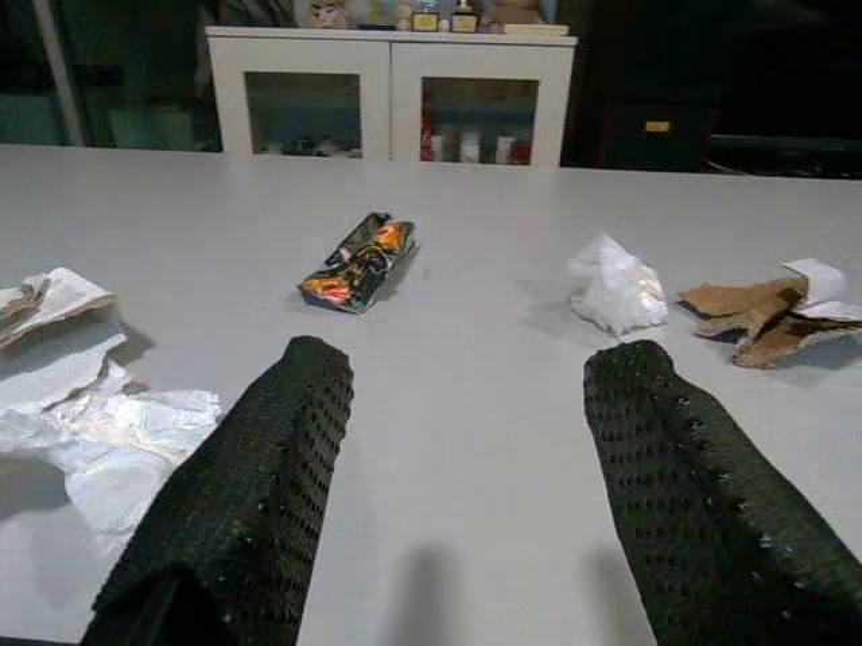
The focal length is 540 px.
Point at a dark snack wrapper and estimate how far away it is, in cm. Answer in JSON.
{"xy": [348, 279], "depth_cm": 32.5}
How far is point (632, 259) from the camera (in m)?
0.314
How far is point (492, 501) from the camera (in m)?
0.187
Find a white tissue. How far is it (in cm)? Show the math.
Pixel: (617, 295)
Endpoints: (571, 259), (657, 323)
Span in pixels = sqrt((657 - 571)^2 + (323 - 259)^2) = 107 px
Actual span ≈ 6.2 cm
Distance from the camera = focal length * actual span / span in pixels = 540 * 6.2 / 107 = 31.3 cm
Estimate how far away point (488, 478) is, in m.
0.197
